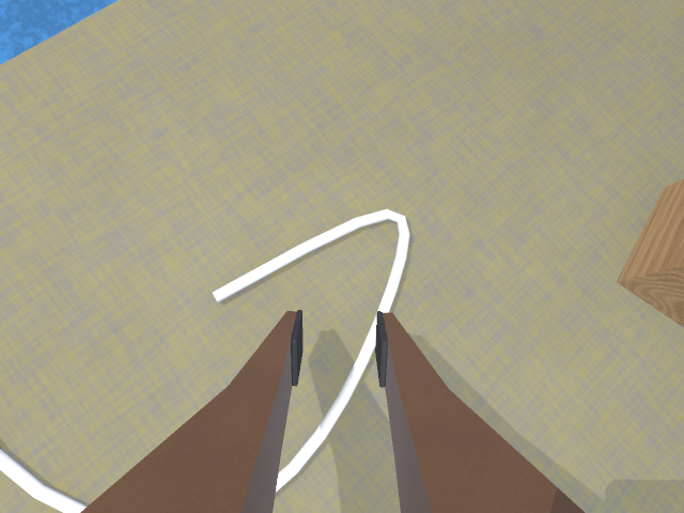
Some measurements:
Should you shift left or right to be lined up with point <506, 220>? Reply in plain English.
Compared with the jaws, point <506, 220> is off to the right.

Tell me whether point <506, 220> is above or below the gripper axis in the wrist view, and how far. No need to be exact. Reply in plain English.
Aligning the fingers with point <506, 220>, as seen in the wrist camera, takes a vertical move of 30 mm up.

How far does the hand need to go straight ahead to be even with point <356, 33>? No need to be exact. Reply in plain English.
Point <356, 33> lies ahead of the gripper tips, along the gripper axis, by 97 mm.

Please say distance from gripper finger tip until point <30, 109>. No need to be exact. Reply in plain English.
Distance from the fingertips to point <30, 109>: 168 mm.

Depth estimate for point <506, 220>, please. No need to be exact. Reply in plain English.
Point <506, 220> lies at roughly 207 mm from the camera.

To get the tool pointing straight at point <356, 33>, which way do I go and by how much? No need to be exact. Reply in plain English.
For a straight-on approach to point <356, 33>, shift the end effector 8 mm right and 115 mm up.

